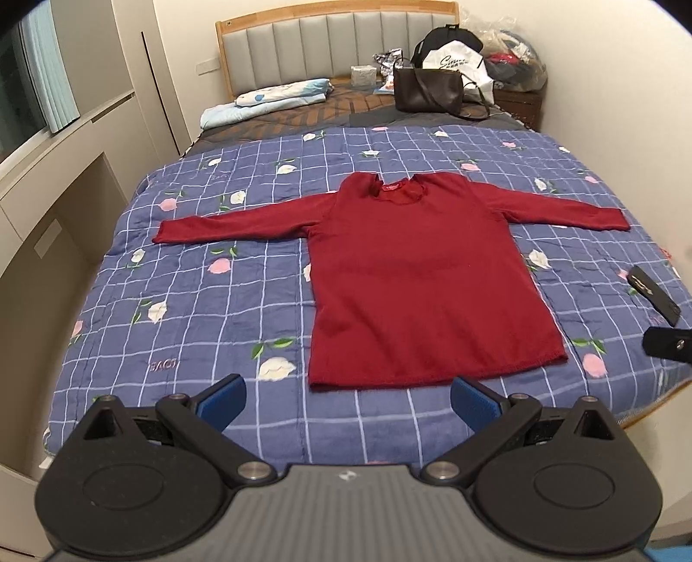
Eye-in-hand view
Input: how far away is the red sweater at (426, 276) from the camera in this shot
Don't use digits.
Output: Twenty inches.
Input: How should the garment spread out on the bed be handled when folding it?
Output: Fold the sleeves inward first
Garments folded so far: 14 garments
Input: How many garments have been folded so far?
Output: 14 garments
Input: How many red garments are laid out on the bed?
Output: One
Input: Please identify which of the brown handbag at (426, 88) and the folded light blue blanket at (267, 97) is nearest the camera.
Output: The brown handbag.
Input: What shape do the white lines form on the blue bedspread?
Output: Squares, in a grid
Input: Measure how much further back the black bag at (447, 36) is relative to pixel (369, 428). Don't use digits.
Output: Thirty-four inches.
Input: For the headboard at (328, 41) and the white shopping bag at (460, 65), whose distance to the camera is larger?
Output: The headboard.
